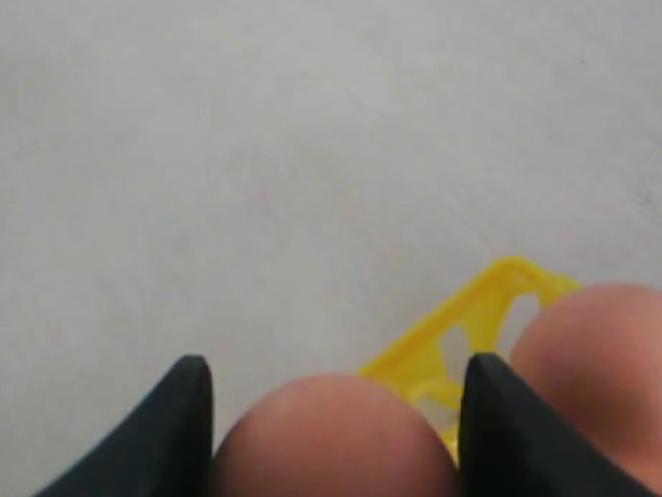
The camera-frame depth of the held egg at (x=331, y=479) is nine centimetres.
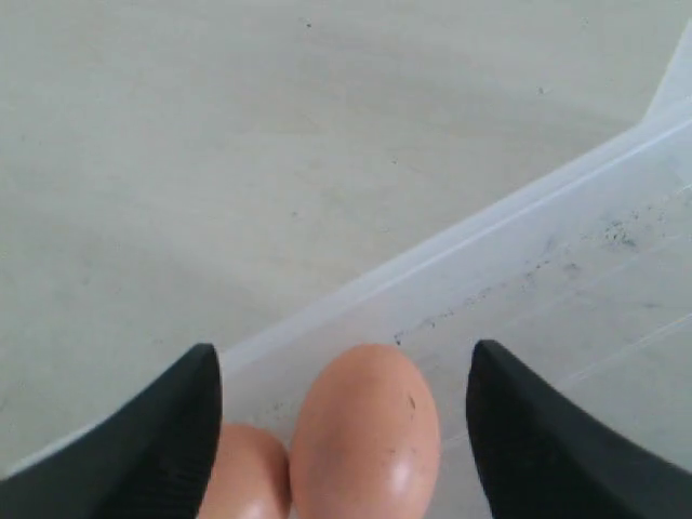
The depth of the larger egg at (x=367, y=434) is fourteen centimetres.
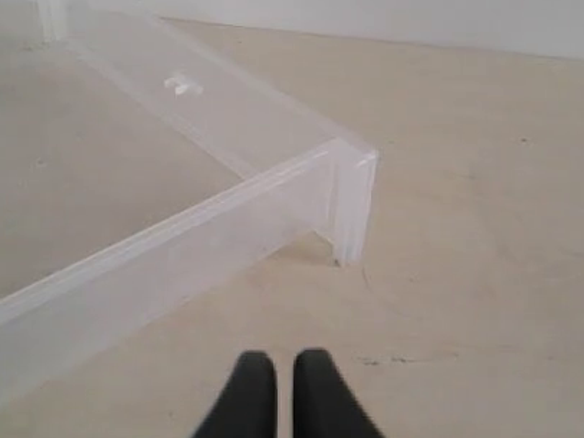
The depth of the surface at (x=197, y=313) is thirty-six centimetres.
